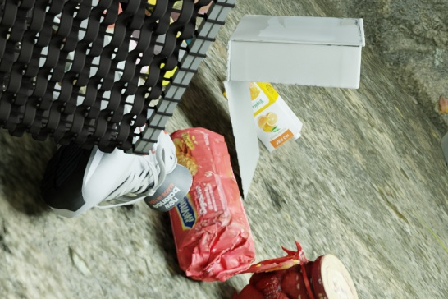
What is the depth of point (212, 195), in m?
0.740
